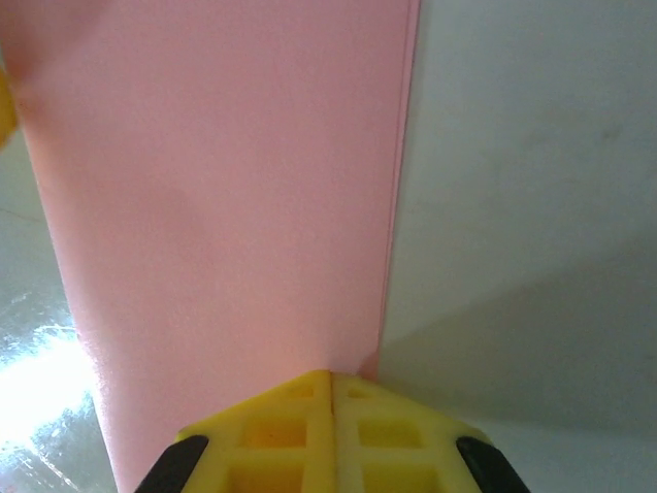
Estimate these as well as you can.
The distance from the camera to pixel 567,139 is 0.06 m.
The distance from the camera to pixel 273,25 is 0.07 m.
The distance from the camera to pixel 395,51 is 0.06 m.
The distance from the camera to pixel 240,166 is 0.08 m.
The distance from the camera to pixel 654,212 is 0.06 m.
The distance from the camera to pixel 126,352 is 0.12 m.
